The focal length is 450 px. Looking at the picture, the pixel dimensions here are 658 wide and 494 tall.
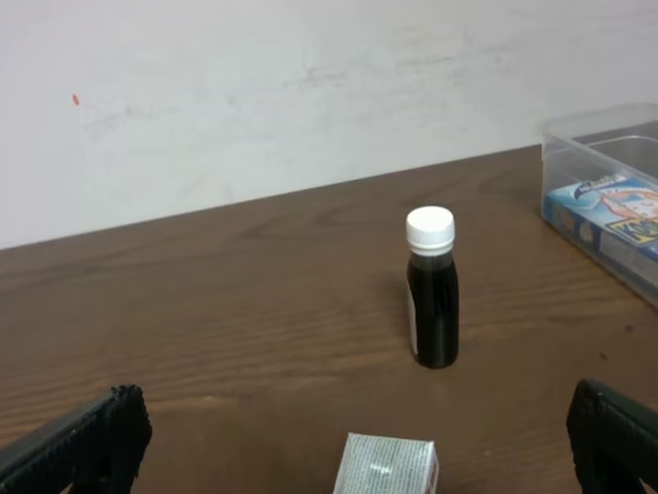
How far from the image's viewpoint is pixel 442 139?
61.3 centimetres

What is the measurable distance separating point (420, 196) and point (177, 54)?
33.4 centimetres

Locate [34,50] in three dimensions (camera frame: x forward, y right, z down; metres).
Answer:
(0.511, -0.330, -0.221)

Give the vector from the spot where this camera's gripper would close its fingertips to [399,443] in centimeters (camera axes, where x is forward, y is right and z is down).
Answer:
(14.5, 3.6, 7.3)

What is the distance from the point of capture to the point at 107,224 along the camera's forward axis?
61.8 cm

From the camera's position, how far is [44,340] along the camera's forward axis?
0.421 metres

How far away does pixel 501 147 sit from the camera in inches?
24.91

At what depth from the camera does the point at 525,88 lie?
595 millimetres

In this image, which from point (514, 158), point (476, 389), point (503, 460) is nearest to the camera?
point (503, 460)

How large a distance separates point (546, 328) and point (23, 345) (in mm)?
458

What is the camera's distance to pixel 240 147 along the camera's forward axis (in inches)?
23.01

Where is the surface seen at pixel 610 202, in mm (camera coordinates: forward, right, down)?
(364, 238, -38)

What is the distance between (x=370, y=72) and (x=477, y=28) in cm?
14.5

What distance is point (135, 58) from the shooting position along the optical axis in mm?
524

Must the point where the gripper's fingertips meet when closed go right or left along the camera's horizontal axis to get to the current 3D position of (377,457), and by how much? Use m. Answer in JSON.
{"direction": "right", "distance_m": 0.023}

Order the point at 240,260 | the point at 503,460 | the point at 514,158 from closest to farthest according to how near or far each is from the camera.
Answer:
the point at 503,460, the point at 240,260, the point at 514,158

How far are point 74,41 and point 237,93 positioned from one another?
0.185 m

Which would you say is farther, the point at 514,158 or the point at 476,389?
the point at 514,158

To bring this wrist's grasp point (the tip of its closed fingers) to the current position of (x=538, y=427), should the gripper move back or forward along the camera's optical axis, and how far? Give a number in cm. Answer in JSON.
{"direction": "forward", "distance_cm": 17.0}

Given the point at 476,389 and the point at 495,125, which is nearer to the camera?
the point at 476,389

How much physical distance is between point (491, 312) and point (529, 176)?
0.273m

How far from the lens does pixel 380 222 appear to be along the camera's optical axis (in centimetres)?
51.1

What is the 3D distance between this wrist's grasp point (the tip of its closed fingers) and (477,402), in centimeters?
22.5

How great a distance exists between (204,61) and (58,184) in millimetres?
251

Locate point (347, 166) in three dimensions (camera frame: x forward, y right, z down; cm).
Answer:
(61.5, 2.6, -11.0)

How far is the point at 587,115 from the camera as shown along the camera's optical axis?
1.402ft
